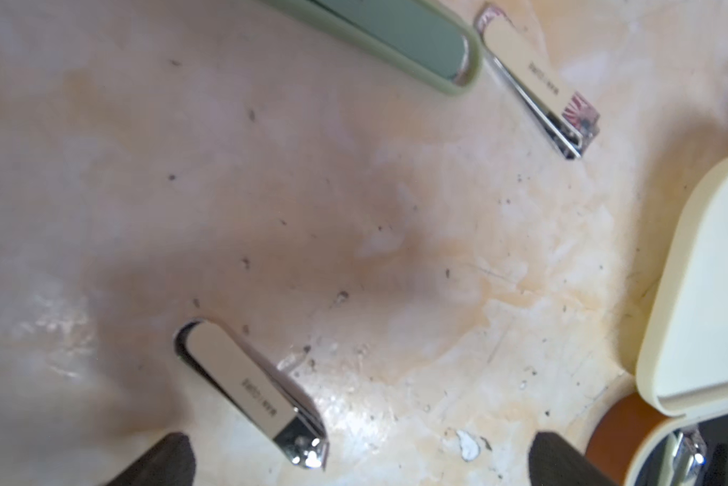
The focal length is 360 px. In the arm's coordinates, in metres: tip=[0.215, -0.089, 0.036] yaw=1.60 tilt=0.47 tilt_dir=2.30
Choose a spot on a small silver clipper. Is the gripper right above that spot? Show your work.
Small silver clipper: at (252, 393)
Where the gripper would land: (330, 400)
Gap right in the picture ≈ -0.025 m
Gap up in the picture ≈ 0.010 m
Picture right, in the arm's axes = (cos(yaw), sin(yaw)) = (cos(1.60), sin(1.60)) = (-0.029, 1.000)
Picture up, in the arm's axes = (-sin(yaw), cos(yaw)) = (-1.000, -0.029)
Move = gap right × picture right + gap up × picture up = -0.025 × (-0.029, 1.000) + 0.010 × (-1.000, -0.029) = (-0.009, -0.025) m
Target = tip + move = (0.215, -0.089) + (-0.009, -0.025) = (0.206, -0.114) m
Length of the move = √((-0.009)² + (-0.025)²) = 0.027 m
Lined up (within 0.02 m)? 0.027 ≥ 0.02, so no
